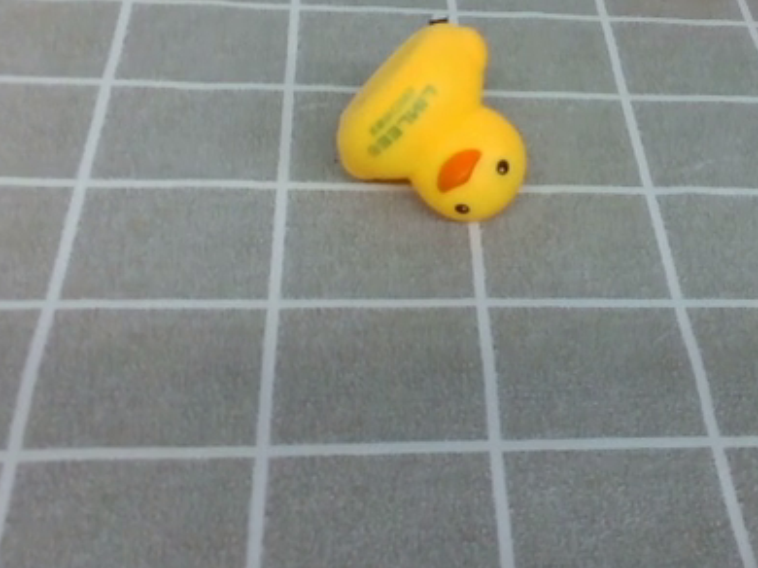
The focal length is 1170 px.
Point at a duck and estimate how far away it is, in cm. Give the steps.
Position in the image: (420, 129)
Edge pixels: (365, 82), (526, 151)
Span in pixels = √((526 − 365)² + (151 − 82)²) = 175 px
Real span ≈ 4.5 cm
Depth = focal length × real span ÷ span in pixels = 1170 × 4.5 ÷ 175 = 30.1 cm
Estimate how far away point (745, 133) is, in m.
0.35
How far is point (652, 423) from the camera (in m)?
0.27
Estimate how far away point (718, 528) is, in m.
0.25
